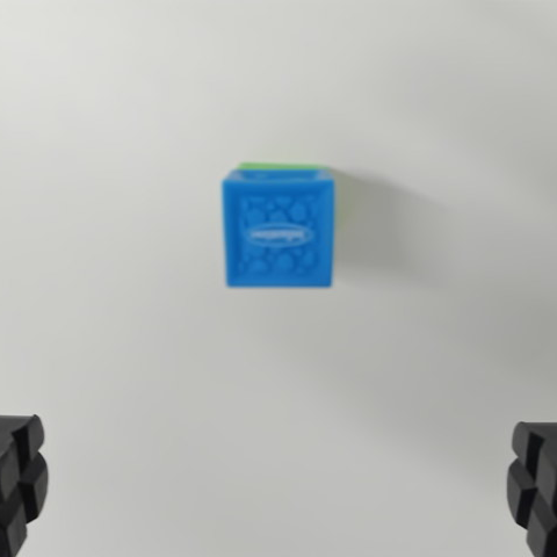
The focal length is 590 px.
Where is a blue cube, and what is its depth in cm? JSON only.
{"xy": [279, 211], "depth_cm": 28.2}
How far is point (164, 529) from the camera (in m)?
0.45
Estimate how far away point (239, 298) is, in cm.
39.9
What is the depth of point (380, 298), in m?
0.40
